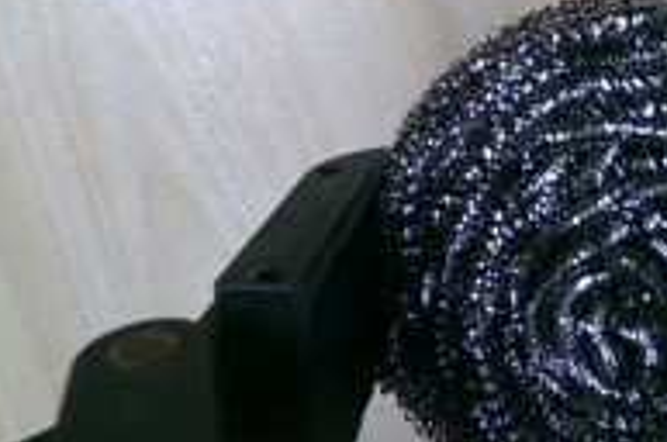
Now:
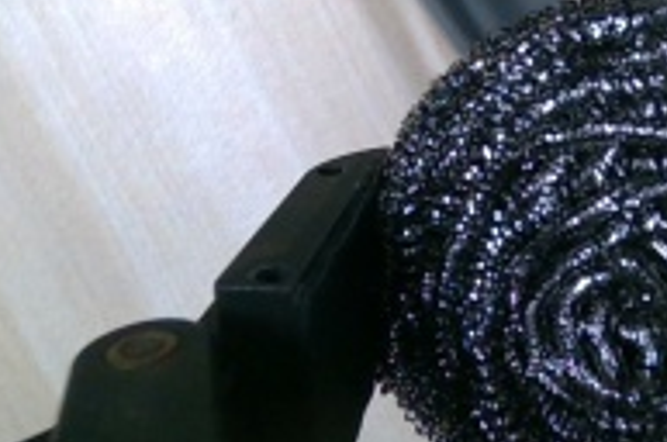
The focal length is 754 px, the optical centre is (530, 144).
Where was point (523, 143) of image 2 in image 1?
moved
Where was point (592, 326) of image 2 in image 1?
moved
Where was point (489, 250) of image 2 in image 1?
moved
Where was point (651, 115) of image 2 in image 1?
moved
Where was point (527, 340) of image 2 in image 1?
moved
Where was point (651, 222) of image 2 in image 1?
moved
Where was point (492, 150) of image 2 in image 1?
moved
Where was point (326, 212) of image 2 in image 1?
on the gripper
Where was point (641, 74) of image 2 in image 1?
moved
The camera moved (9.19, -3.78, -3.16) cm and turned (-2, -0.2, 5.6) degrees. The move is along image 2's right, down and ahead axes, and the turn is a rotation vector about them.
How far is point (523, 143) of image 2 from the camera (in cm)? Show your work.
In image 1: it moved, so can't triangulate
Depth ≈ 7.4 cm
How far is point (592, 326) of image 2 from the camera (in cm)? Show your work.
In image 1: it moved, so can't triangulate
Depth ≈ 7.3 cm
